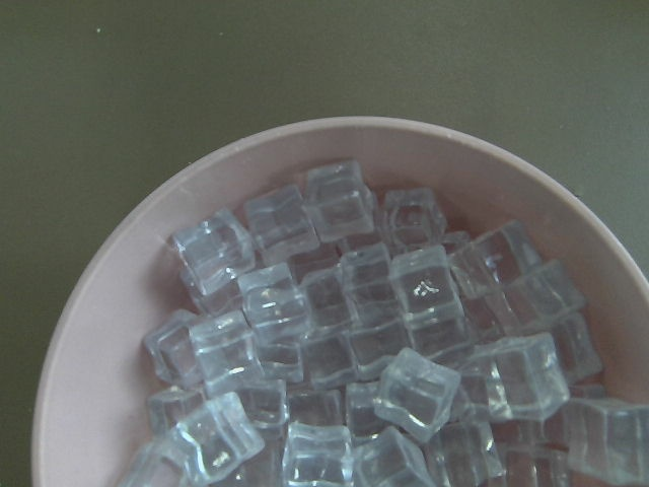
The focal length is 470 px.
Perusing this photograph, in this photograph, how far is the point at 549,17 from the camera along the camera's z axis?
25.9 centimetres

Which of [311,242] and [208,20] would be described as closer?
[311,242]

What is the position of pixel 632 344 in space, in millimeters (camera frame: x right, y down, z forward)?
(98, 33, 150)

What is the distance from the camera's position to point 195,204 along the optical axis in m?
0.17

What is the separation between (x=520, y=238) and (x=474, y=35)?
14.8 cm

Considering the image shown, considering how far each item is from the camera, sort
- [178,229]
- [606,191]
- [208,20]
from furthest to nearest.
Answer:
1. [208,20]
2. [606,191]
3. [178,229]

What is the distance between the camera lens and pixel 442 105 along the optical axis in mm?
255

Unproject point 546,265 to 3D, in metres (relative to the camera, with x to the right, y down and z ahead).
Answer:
(0.076, 0.008, 0.163)

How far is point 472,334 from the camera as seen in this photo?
0.563 feet

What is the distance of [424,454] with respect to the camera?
0.586 ft

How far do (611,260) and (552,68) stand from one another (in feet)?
0.50

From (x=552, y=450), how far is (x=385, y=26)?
0.729 feet

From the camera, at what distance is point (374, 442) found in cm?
17.9

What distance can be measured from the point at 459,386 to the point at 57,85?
26.4cm

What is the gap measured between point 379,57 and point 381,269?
5.63 inches

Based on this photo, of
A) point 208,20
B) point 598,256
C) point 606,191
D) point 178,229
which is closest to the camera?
point 598,256

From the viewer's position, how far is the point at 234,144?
0.503ft

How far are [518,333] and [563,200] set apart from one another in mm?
51

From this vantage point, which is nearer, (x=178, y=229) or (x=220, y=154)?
(x=220, y=154)

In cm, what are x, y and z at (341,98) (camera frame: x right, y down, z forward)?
(0.9, -7.9, 25.8)

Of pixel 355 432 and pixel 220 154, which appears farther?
pixel 355 432

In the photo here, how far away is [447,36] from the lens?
10.22 inches

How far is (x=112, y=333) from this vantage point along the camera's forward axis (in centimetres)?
16.9
